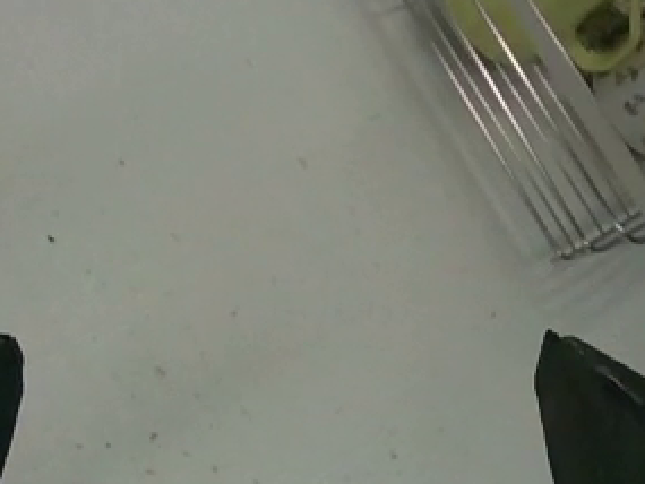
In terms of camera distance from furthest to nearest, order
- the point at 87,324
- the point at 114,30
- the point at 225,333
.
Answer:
the point at 114,30 > the point at 225,333 > the point at 87,324

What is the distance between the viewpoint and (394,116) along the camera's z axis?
0.524m

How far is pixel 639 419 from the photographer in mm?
112

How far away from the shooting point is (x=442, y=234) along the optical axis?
1.667 feet

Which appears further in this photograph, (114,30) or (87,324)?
(114,30)

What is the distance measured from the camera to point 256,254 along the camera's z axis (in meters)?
0.448

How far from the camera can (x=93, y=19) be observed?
0.455m

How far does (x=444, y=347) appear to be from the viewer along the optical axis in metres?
0.480

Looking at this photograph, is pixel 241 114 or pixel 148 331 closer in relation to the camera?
pixel 148 331

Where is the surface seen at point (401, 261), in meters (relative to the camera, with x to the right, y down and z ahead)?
(0.044, 0.011, 0.488)

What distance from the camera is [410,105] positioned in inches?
20.98

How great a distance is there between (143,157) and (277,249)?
8.2 cm

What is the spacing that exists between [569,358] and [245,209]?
1.079ft

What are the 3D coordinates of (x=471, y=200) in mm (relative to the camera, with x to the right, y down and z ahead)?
(89, -25, 527)

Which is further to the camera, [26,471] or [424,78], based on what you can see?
[424,78]

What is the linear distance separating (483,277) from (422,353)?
0.222 ft

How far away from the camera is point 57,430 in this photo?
0.374m

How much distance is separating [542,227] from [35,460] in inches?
12.85

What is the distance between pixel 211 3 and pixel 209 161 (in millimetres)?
100

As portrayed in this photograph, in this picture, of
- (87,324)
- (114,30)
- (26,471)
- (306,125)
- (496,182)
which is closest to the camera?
(26,471)

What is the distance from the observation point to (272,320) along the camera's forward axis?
0.439 m

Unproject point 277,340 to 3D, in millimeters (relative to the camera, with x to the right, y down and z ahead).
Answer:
(-22, 48, 436)

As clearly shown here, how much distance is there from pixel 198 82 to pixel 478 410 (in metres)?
0.231
